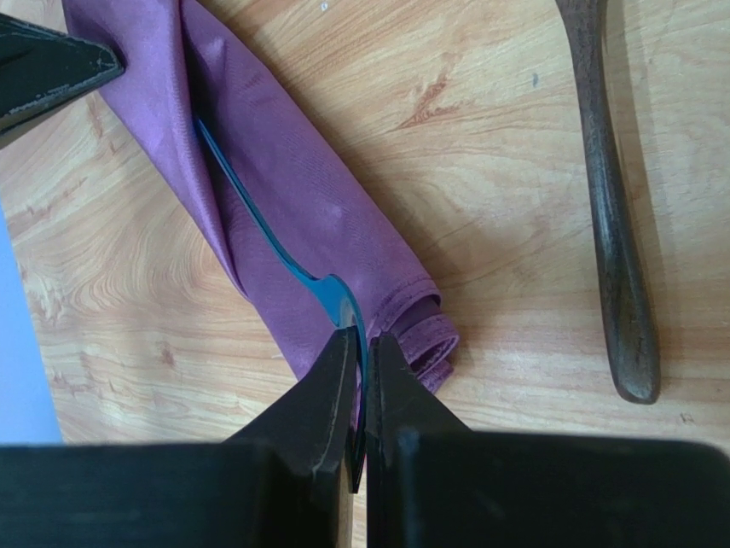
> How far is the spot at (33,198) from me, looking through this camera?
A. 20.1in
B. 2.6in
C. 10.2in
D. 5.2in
A. 20.1in
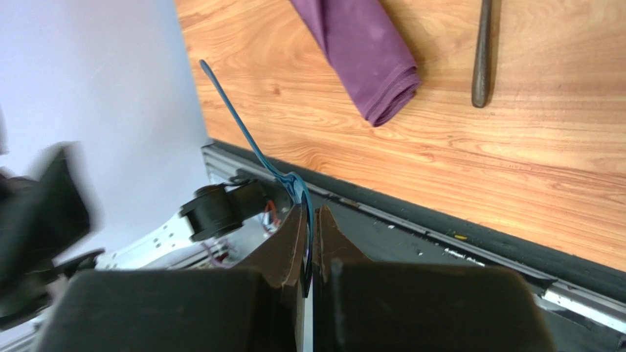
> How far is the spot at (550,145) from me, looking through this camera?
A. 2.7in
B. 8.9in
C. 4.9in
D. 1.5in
B. 8.9in
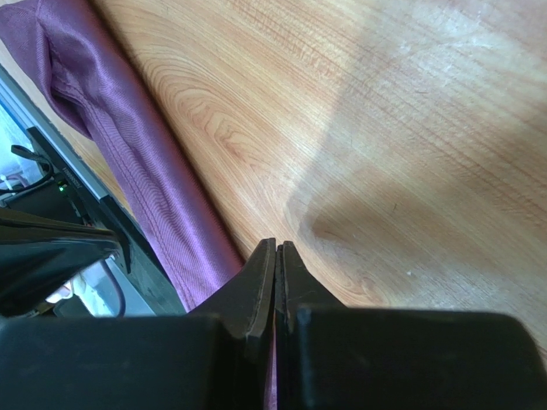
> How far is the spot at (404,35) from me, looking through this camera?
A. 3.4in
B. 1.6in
A. 3.4in
